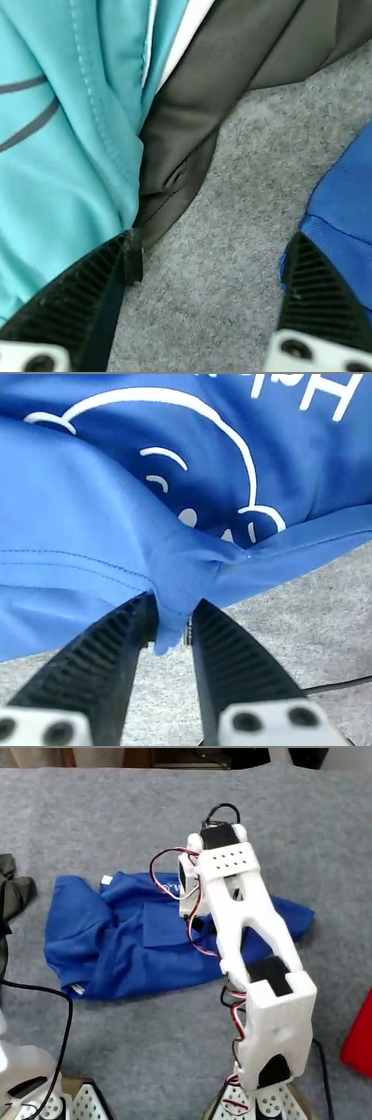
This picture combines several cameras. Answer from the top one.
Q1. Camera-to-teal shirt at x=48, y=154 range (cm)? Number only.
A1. 11.5

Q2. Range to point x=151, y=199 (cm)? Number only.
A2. 17.6

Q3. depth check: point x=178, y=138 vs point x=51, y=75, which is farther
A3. point x=178, y=138

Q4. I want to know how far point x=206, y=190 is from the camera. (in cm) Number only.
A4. 18.7

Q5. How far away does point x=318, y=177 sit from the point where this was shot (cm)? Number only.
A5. 18.9

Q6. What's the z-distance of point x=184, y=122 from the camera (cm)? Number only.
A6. 15.7

